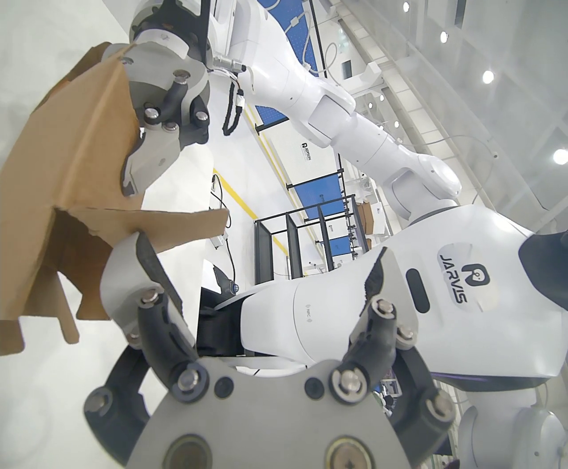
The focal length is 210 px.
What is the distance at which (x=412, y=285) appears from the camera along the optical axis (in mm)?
339

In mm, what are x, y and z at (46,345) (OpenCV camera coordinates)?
(-228, 108, 195)

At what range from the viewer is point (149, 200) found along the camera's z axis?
37.3 centimetres

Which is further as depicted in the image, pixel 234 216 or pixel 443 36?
pixel 443 36

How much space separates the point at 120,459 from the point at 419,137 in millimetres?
5609

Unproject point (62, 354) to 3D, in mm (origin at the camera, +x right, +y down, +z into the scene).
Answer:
(-222, 123, 206)

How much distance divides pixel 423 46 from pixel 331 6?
235.2 cm

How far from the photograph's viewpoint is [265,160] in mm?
3377

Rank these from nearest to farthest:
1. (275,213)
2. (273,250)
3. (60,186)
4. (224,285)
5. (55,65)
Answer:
(60,186)
(55,65)
(224,285)
(273,250)
(275,213)

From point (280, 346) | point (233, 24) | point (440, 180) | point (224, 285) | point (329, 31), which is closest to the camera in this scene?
point (233, 24)

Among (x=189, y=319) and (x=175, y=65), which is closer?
(x=175, y=65)

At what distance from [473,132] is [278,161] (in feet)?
11.301

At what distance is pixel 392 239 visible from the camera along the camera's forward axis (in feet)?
1.345

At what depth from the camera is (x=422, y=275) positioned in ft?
1.074

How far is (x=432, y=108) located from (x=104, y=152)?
585.4 cm

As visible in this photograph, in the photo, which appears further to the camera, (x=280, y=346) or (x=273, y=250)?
(x=273, y=250)

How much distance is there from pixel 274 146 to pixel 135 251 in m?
3.836

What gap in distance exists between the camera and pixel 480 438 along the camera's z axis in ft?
0.900

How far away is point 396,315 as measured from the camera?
0.080 m

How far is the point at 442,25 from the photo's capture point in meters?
3.259

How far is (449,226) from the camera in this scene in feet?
1.104

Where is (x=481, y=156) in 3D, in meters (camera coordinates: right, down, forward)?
(3.636, -1.416, 3.421)

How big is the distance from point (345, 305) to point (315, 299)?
7.3 cm
